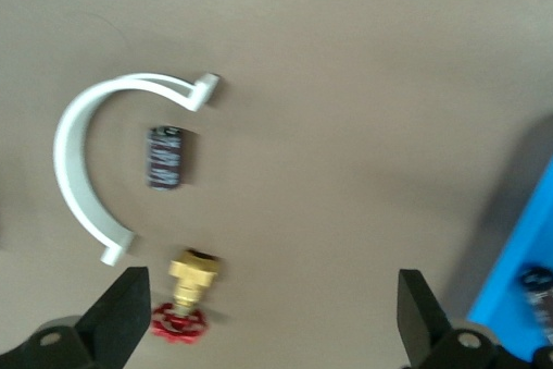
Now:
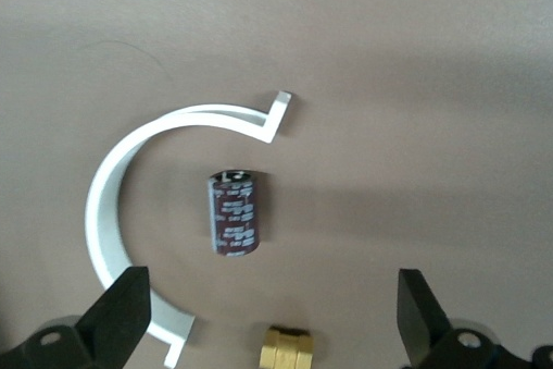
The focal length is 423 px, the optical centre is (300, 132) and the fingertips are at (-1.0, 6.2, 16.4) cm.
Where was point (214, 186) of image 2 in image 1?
[149, 136]
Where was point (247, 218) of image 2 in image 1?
[172, 164]
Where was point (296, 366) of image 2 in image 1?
[196, 278]
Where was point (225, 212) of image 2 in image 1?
[155, 157]
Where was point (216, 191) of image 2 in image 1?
[149, 140]
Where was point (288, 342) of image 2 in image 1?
[196, 261]
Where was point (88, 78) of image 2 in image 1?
[68, 38]
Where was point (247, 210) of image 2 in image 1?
[172, 158]
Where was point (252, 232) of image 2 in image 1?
[175, 175]
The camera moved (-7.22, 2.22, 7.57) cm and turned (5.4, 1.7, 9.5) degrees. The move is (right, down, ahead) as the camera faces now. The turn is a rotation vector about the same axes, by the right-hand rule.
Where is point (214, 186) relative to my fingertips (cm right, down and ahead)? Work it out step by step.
In image 1: (149, 136)
Lens distortion: small
With the camera's turn undone = (149, 136) rotated by (-5.4, -1.7, -9.5) degrees = (140, 203)
Parallax in x = 140 - 214 = -74 px
Pixels from centre = 140 - 300 = -160 px
Depth = (focal length * move right - pixels from centre * move ahead) / parallax = (423 * (-7.22) - (-160) * 7.57) / (-74) = (-3054.06 - (-1211.2)) / (-74) = -1842.86 / (-74) = 24.9 cm
Right of the camera = (x - centre x) * depth / focal length = (214 - 300) * 24.9 / 423 = -5.1 cm
Down from the camera = (y - centre y) * depth / focal length = (186 - 132) * 24.9 / 423 = 3.2 cm
Offset = (right, down, depth) - fingertips = (-5.1, 3.2, 24.9) - (-1.0, 6.2, 16.4) = (-4.1, -3.0, 8.5) cm
Is that point where the fingertips would close? no
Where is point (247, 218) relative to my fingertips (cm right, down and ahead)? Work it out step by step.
In image 1: (172, 164)
Lens distortion: small
With the camera's turn undone = (172, 164) rotated by (-5.4, -1.7, -9.5) degrees = (167, 227)
Parallax in x = 167 - 247 = -80 px
Pixels from centre = 167 - 300 = -133 px
Depth = (focal length * move right - pixels from centre * move ahead) / parallax = (423 * (-7.22) - (-133) * 7.57) / (-80) = (-3054.06 - (-1006.81)) / (-80) = -2047.25 / (-80) = 25.6 cm
Right of the camera = (x - centre x) * depth / focal length = (247 - 300) * 25.6 / 423 = -3.2 cm
Down from the camera = (y - centre y) * depth / focal length = (218 - 132) * 25.6 / 423 = 5.2 cm
Offset = (right, down, depth) - fingertips = (-3.2, 5.2, 25.6) - (-1.0, 6.2, 16.4) = (-2.2, -1.0, 9.2) cm
Is that point where the fingertips would close? no
